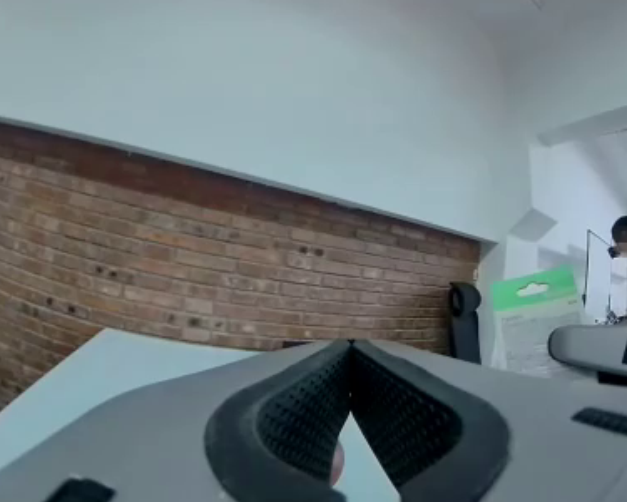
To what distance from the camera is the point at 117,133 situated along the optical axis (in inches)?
27.56

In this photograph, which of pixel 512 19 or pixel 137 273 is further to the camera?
pixel 512 19

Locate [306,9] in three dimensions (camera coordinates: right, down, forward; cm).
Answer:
(-6.6, -109.9, 85.4)

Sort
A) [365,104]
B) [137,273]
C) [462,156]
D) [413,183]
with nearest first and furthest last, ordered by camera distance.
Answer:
[137,273] → [365,104] → [413,183] → [462,156]

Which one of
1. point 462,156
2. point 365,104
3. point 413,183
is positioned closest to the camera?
point 365,104

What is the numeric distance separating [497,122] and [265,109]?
1.481 m

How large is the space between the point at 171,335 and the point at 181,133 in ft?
2.414

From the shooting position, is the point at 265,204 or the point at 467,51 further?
the point at 467,51

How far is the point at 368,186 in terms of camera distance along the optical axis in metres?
0.986

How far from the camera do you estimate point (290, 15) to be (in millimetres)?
836

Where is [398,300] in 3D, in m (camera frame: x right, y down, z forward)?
(0.416, 0.252, 1.205)

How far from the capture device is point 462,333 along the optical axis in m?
1.036

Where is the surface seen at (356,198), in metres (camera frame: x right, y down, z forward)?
(0.171, -0.209, 0.973)

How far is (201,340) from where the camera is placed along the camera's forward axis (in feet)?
3.101

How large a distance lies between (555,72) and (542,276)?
6.059ft

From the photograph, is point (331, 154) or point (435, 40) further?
point (435, 40)

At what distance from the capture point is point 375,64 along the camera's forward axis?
971 millimetres

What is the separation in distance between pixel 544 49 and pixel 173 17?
216.1 cm

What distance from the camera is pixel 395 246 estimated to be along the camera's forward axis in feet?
3.917

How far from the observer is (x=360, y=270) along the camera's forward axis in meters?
1.141

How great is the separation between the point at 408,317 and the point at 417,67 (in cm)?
132.6

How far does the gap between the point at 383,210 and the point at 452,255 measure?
615mm

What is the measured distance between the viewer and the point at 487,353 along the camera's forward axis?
1.199m
